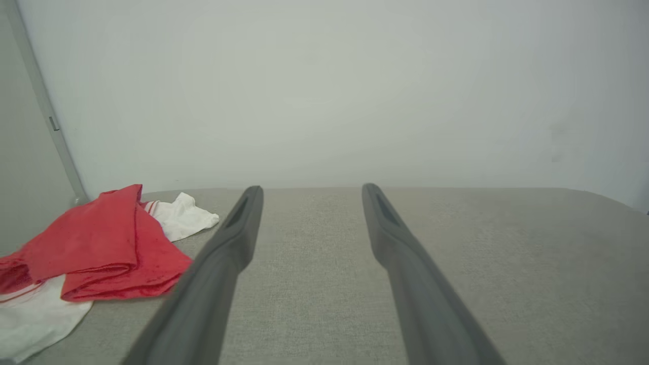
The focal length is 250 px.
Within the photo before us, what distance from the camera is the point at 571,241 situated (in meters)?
0.356

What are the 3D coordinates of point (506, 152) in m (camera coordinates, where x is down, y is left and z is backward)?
(-0.067, -0.533, -0.706)

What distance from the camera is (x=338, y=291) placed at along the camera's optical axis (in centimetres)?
26.8

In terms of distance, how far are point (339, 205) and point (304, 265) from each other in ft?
0.516

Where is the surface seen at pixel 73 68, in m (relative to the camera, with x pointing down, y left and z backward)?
(-0.254, 0.588, -0.555)

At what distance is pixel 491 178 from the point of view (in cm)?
73.6

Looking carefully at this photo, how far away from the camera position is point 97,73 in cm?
56.4

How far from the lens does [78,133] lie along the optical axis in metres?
0.617

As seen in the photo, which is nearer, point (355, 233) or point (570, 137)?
point (355, 233)

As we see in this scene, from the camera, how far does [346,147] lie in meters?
0.670

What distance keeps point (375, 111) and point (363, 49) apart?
0.150 m

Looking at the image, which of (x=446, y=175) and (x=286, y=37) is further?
(x=446, y=175)

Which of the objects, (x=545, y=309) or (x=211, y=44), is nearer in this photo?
(x=545, y=309)

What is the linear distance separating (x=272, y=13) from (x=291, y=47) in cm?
8.0

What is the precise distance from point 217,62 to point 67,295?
0.512 metres

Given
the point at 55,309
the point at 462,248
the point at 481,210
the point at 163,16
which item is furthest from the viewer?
the point at 163,16

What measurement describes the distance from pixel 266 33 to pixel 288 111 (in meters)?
0.179

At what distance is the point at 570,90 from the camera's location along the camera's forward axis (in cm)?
64.5

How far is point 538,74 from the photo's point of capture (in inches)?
24.57

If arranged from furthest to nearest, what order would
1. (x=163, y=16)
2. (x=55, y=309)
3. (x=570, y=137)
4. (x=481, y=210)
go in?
(x=570, y=137) > (x=163, y=16) > (x=481, y=210) > (x=55, y=309)

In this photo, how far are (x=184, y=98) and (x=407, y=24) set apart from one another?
22.02 inches

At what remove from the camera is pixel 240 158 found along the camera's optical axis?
0.668 meters

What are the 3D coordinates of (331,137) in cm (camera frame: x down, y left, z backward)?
(-10.1, -2.3, -65.7)
